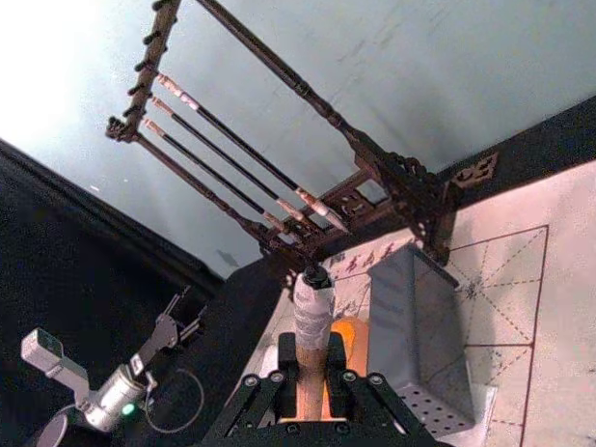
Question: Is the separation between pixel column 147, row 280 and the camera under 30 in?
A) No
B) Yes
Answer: A

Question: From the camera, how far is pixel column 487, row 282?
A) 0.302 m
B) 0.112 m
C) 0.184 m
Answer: A

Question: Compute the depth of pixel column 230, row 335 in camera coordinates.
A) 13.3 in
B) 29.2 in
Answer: B

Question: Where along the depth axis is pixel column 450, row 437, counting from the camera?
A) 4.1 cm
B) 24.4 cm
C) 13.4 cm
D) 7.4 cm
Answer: B

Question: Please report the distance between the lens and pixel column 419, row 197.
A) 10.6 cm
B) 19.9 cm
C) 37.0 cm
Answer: C

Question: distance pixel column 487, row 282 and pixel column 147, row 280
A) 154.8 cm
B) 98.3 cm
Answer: B

